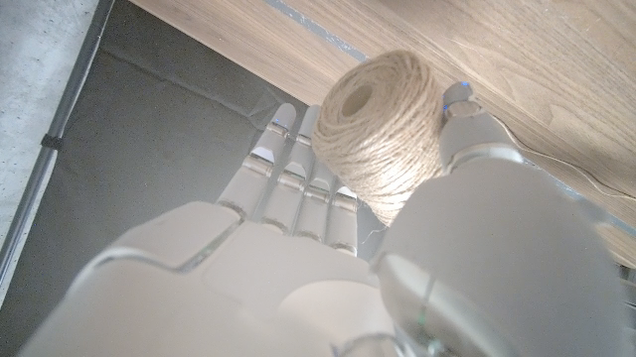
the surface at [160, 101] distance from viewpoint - 51.3 centimetres
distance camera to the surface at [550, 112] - 24.7 centimetres
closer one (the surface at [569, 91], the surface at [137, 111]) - The surface at [569, 91]
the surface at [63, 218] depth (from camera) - 49.3 centimetres
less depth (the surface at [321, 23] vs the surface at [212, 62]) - The surface at [321, 23]
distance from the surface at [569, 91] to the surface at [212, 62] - 61.8 centimetres
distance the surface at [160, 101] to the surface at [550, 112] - 69.3 centimetres
